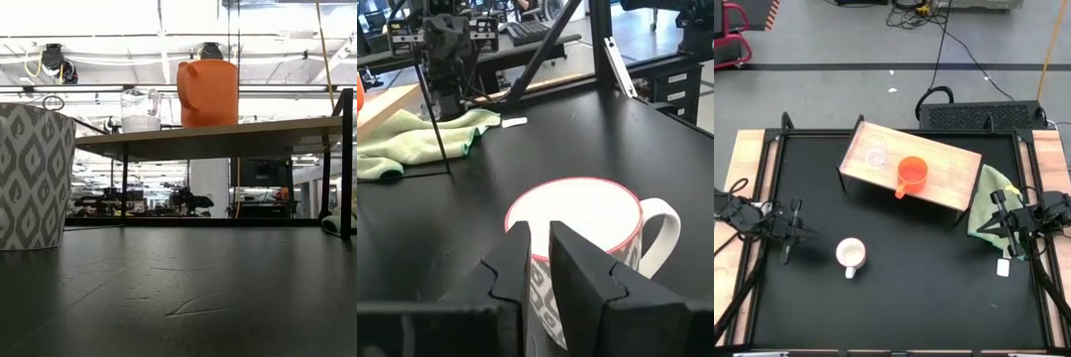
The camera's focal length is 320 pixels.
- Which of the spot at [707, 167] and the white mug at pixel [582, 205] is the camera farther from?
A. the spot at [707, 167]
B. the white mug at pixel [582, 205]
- A.
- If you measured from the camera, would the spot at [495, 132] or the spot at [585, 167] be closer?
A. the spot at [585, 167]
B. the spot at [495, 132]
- A.
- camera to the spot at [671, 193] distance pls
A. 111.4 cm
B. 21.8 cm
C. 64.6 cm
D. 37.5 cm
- D.
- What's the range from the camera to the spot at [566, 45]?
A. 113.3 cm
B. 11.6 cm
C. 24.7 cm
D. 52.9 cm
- A.
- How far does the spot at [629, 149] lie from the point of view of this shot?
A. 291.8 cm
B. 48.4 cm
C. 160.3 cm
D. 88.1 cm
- B.
